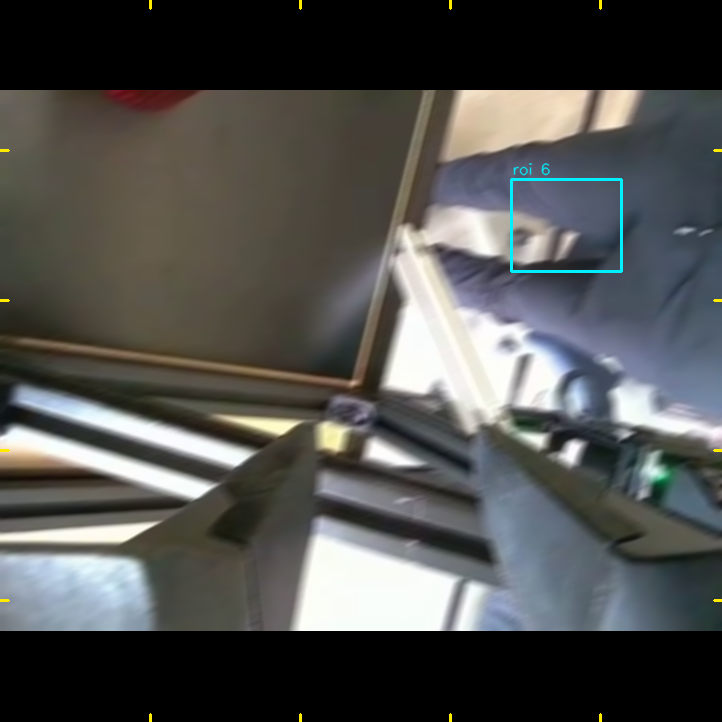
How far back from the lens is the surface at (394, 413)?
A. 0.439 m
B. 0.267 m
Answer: B
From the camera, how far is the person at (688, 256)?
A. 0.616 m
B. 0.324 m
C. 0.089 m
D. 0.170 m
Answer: A
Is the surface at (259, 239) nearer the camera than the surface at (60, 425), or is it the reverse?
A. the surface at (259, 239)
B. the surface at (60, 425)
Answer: B
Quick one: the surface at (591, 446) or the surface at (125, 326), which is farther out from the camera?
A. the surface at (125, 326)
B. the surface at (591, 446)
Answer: B
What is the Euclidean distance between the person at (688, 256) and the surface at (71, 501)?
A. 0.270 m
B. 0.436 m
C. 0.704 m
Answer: C
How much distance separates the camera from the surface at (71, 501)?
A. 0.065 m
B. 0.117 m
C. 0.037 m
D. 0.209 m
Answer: D
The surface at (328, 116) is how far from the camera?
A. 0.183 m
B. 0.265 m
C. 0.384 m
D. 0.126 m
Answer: B
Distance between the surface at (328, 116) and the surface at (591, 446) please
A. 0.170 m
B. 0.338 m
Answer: B
